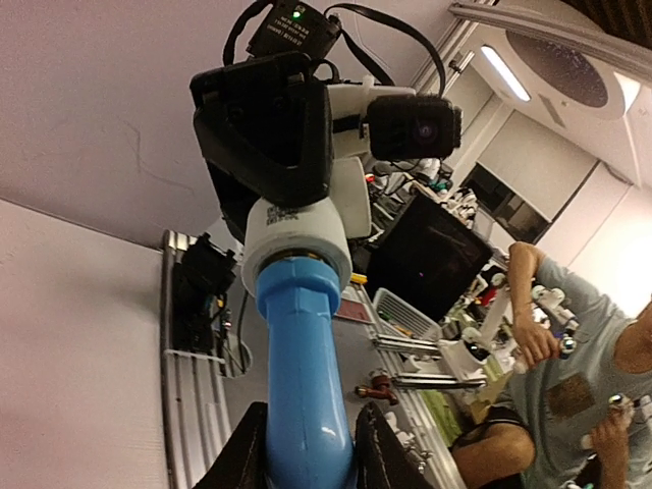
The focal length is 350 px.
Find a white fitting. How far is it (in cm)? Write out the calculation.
Position in the image: (313, 228)
Opposite edges: (245, 248), (345, 241)
Size in the image = sqrt((345 - 245)**2 + (248 - 241)**2) = 100 px
Actual size ~ 3.3 cm
Depth = focal length * actual size / size in the image = 350 * 3.3 / 100 = 11.6 cm
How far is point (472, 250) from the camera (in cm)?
159.2
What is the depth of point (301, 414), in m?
0.075
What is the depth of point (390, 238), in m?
1.623
